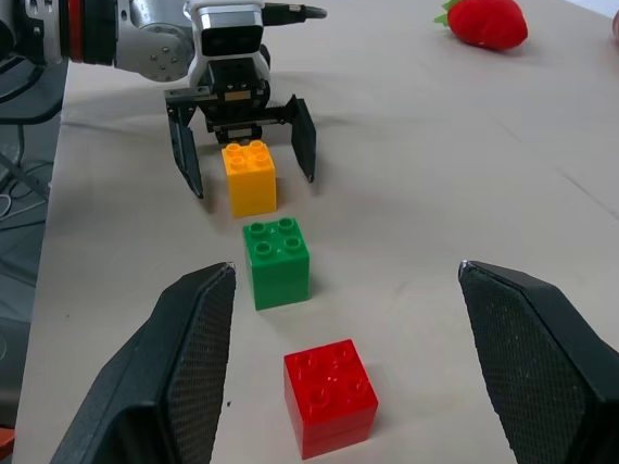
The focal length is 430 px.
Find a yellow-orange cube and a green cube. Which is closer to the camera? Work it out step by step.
Yellow-orange cube: pixel (249, 164), depth: about 27.7 cm
Green cube: pixel (275, 245), depth: about 22.9 cm
Compare the depths: 22.9 < 27.7
Answer: green cube
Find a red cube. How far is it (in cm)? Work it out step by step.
Location: (328, 391)
Opposite edges: (316, 348), (344, 446)
Size in pixels = sqrt((344 - 316)^2 + (446 - 348)^2) = 102 px
True size: about 4.4 cm
Distance = focal length * true size / size in pixels = 430 * 4.4 / 102 = 18.5 cm
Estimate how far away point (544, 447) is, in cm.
6.8
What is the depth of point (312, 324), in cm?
23.3
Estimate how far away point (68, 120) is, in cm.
37.9
